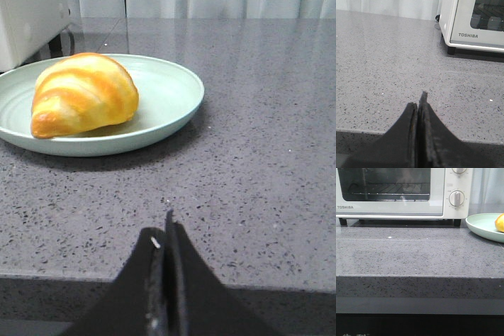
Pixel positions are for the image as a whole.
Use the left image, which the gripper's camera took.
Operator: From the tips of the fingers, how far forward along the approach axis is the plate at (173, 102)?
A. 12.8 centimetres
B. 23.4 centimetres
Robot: B
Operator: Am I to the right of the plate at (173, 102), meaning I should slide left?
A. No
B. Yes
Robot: A
